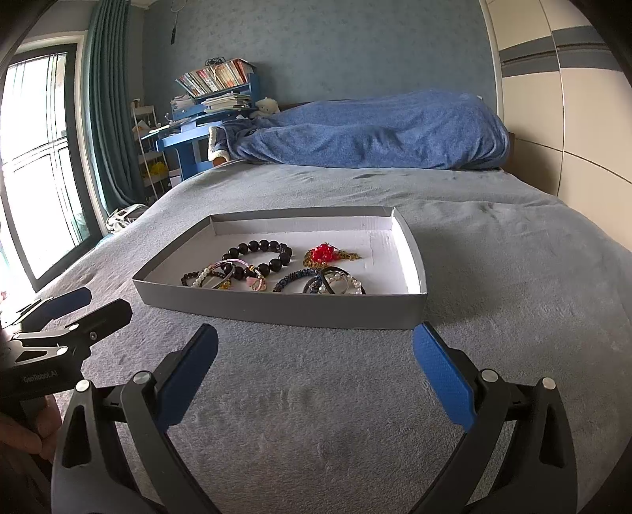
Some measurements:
distance between the grey bedspread at pixel 513,276 and the blue blanket at pixel 375,131: 90 cm
point 392,212 → the shallow grey cardboard tray at pixel 284,308 length: 21 cm
camera-nearest of the blue blanket at pixel 375,131 and the shallow grey cardboard tray at pixel 284,308: the shallow grey cardboard tray
